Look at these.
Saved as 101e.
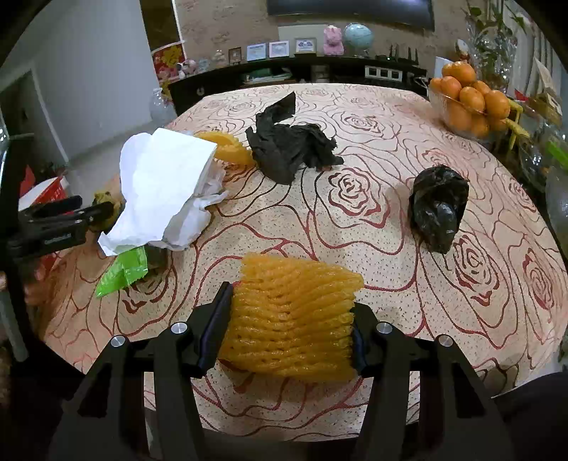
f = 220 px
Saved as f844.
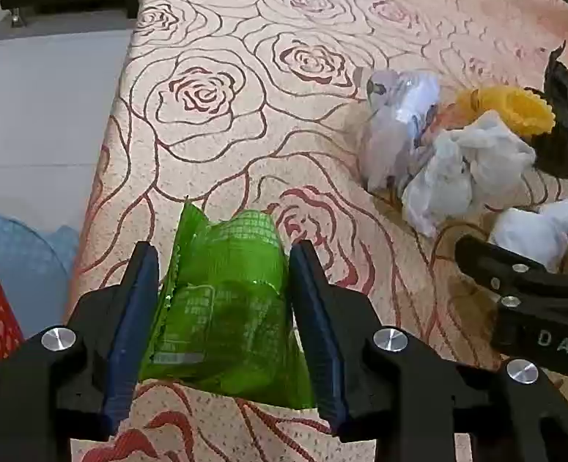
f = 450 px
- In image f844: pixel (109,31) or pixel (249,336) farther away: Pixel (109,31).
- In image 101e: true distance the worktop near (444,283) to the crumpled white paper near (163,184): 21 centimeters.
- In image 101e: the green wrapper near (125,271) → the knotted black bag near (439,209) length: 21 centimeters.
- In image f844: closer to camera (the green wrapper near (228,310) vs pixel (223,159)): The green wrapper near (228,310).
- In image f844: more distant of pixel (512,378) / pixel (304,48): Pixel (304,48).
